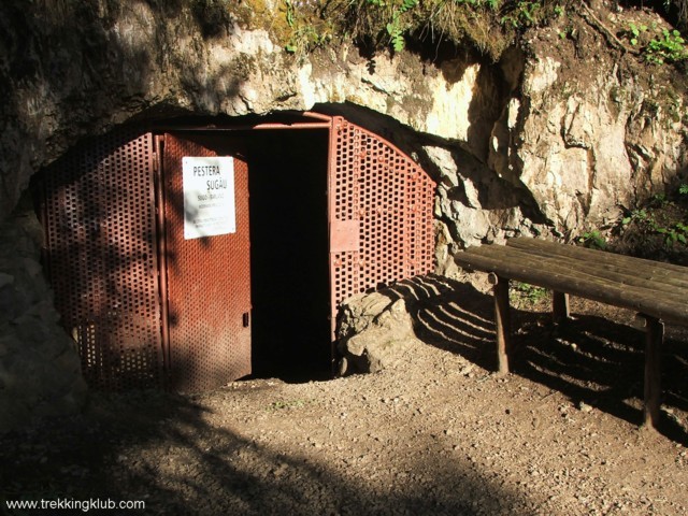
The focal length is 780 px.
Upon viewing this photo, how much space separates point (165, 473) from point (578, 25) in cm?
537

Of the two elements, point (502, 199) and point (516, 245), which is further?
point (502, 199)

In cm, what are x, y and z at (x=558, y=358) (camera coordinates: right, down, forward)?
(166, 78, 599)

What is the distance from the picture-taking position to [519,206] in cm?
756

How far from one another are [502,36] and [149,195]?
3494mm

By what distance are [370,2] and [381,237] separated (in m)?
2.25

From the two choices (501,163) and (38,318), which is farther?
(501,163)

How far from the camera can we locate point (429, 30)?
700 cm

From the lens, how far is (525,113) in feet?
23.1

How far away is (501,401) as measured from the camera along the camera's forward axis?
18.4 feet

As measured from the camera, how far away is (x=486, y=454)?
4902 mm

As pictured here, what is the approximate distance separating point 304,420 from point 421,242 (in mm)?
2901

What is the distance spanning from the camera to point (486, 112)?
7.46m

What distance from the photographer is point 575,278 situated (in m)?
5.23

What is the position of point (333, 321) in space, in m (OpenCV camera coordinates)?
(-0.10, 0.63, 7.61)

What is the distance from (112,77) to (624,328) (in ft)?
14.5

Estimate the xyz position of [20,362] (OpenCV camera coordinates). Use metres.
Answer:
(-2.24, 0.73, 5.38)

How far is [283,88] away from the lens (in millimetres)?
6680

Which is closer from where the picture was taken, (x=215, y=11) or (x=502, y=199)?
(x=215, y=11)

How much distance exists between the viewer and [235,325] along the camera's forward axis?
8.06 metres

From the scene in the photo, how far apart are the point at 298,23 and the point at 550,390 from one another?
3.72 meters
